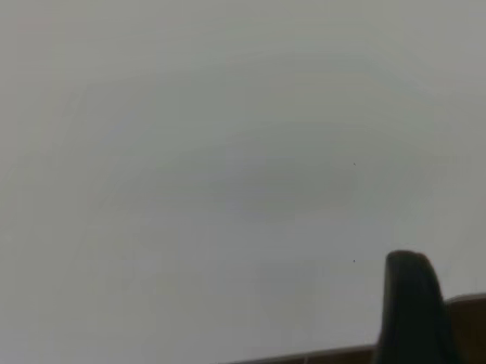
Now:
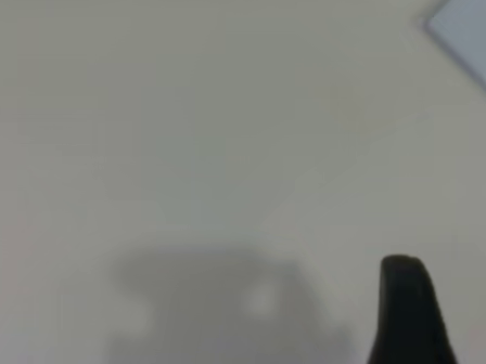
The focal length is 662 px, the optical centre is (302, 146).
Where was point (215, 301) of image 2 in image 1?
[228, 161]
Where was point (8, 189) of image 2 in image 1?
[45, 78]
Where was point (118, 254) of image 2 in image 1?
[140, 125]
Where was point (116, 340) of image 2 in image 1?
[137, 196]
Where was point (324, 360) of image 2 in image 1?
[332, 207]
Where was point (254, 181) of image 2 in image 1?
[261, 63]
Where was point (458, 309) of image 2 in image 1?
[458, 159]
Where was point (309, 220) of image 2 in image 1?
[312, 92]
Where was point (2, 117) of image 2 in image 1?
[43, 24]
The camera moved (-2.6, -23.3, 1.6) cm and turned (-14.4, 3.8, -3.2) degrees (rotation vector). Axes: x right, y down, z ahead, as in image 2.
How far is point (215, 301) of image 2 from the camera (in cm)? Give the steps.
Same point in image 1: (228, 161)
Lens distortion: small
Corrected for the turn = (228, 161) rotated by (14.4, -3.8, 3.2) degrees = (184, -14)
Parallax in y = -14 - 301 = -315 px
Pixels from centre = -14 - 146 = -160 px
Depth = (focal length × move down - pixels from centre × move ahead) / parallax = (662 × (-23.3) - (-160) × 1.6) / (-315) = (-15424.6 - (-256)) / (-315) = -15168.6 / (-315) = 48.2 cm
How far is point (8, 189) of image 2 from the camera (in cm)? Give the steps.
Same point in image 1: (45, 78)
Lens distortion: small
Corrected for the turn = (45, 78) rotated by (14.4, -3.8, 3.2) degrees = (-16, -121)
Parallax in y = -121 - 189 = -310 px
Pixels from centre = -121 - 146 = -267 px
Depth = (focal length × move down - pixels from centre × move ahead) / parallax = (662 × (-23.3) - (-267) × 1.6) / (-310) = (-15424.6 - (-427.2)) / (-310) = -14997.4 / (-310) = 48.4 cm
